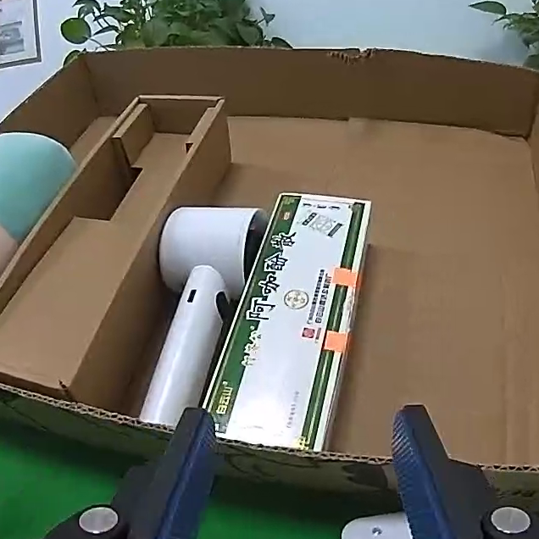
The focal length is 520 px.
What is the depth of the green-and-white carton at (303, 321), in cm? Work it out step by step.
Actual size ≈ 6.4 cm
Opposite edges: (237, 307), (349, 331)
Apparent size = √((349 − 237)² + (331 − 307)²) = 115 px
Depth = focal length × actual size ÷ apparent size = 520 × 6.4 ÷ 115 = 28.9 cm
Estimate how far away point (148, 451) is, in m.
0.249
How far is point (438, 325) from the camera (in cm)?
31.6
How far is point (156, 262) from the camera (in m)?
0.318
